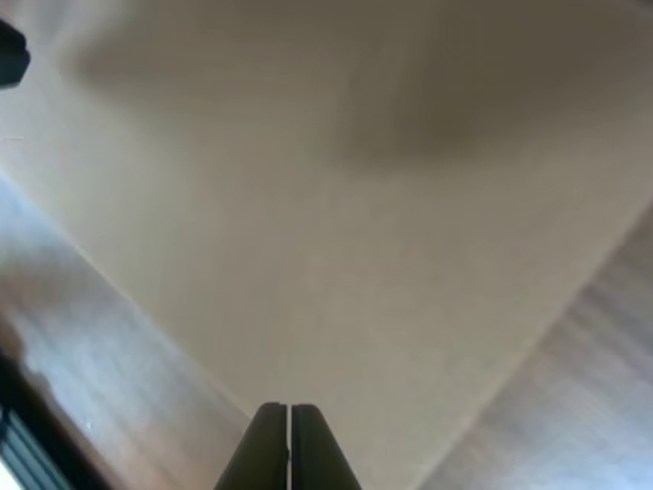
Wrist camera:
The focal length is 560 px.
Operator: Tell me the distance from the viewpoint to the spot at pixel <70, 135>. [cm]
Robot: 35.8cm.
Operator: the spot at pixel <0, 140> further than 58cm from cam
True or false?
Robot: False.
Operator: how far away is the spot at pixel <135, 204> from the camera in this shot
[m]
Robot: 0.341m.
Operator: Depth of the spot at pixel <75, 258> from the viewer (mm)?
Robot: 381mm.
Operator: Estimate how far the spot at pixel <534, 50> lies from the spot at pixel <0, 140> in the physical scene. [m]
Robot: 0.373m.
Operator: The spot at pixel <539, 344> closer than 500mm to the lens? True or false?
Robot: True.
